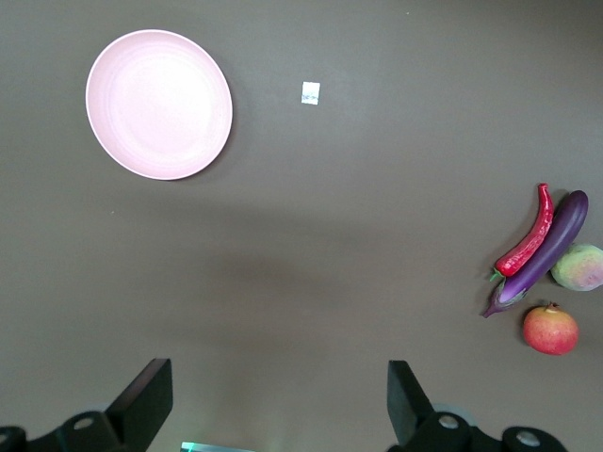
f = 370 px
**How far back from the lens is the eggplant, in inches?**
approx. 22.4 in

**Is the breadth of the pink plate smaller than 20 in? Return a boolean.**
true

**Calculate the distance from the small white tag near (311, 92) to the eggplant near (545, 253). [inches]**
approx. 17.4 in

